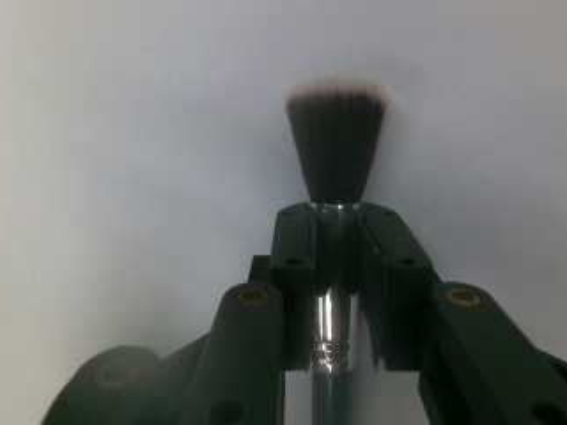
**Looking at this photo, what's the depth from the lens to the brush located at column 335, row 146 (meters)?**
0.082 meters

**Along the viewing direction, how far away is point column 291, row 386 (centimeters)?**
10.6 centimeters

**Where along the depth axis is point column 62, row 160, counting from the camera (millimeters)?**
123 millimeters

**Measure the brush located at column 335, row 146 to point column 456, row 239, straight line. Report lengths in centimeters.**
4.8 centimeters

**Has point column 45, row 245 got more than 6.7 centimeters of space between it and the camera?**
Yes

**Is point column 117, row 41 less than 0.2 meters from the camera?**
Yes

